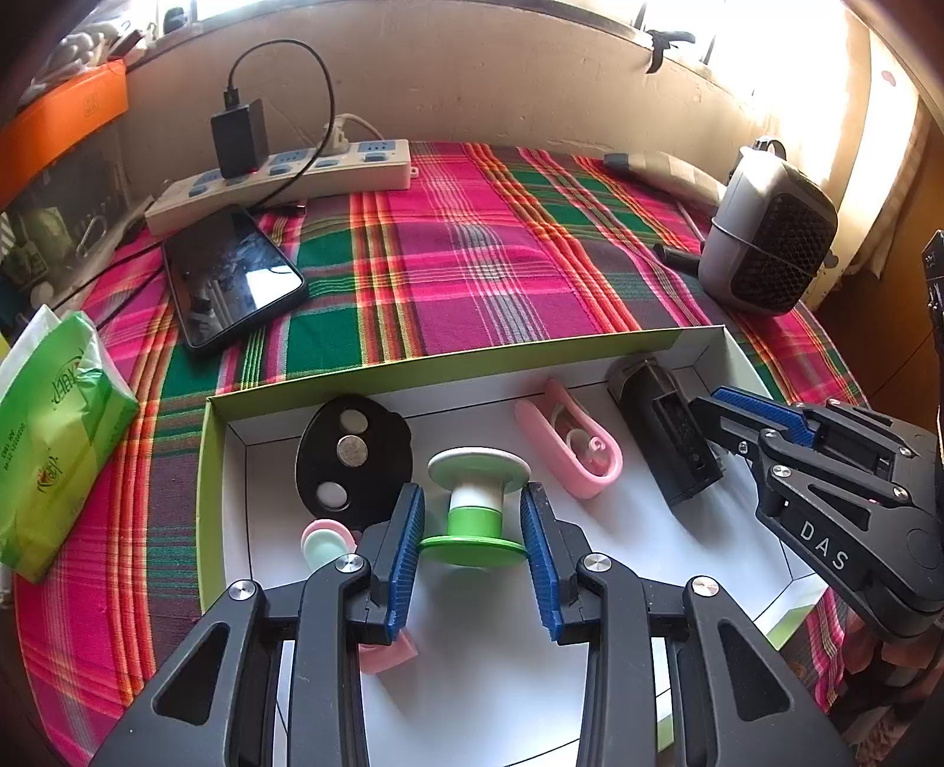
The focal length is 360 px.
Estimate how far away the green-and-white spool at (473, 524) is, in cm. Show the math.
Actual size ≈ 3.7 cm
Opposite edges: (472, 567), (477, 446)
Size in pixels = sqrt((477 - 472)^2 + (567 - 446)^2) = 121 px
Depth = focal length * actual size / size in pixels = 360 * 3.7 / 121 = 11.0 cm
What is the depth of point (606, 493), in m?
0.138
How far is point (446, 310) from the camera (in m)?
0.183
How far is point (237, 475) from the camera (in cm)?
11.4
